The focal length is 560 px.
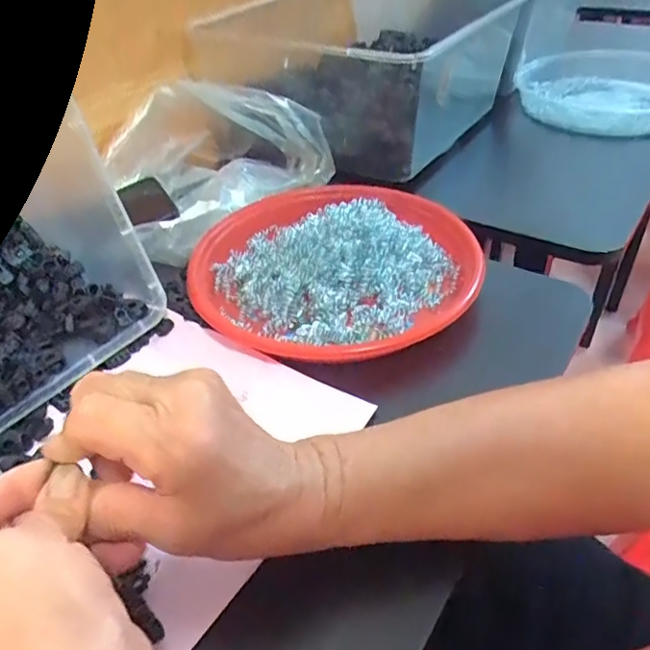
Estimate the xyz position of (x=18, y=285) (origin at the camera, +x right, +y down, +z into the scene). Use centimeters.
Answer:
(-23.9, -3.1, 43.6)

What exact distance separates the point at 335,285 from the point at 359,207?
7.1cm

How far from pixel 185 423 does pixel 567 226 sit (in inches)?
35.86

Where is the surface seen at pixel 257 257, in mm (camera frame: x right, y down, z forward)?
(-60, -60, 493)

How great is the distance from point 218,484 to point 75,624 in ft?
0.214

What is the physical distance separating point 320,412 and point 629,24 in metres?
1.109

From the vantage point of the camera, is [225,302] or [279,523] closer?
[279,523]

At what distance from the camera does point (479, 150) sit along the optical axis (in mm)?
816

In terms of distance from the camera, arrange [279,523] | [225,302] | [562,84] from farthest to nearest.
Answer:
[562,84]
[225,302]
[279,523]

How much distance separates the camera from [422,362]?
541 mm

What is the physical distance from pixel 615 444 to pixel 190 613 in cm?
22.8

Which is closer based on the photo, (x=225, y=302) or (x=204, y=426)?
(x=204, y=426)

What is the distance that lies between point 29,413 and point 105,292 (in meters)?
0.110

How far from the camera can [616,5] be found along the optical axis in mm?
1087

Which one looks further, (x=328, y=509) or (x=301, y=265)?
(x=301, y=265)

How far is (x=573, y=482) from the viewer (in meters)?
0.281

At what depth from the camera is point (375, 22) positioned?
83.6 centimetres

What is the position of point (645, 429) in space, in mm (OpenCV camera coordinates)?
(160, 52, 278)

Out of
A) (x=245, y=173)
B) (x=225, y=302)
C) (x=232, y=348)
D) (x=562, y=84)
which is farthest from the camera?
(x=562, y=84)

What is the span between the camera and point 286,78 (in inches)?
24.77

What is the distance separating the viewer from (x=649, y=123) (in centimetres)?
65.3

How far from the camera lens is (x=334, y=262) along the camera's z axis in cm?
44.8

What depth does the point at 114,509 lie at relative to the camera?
23.8cm
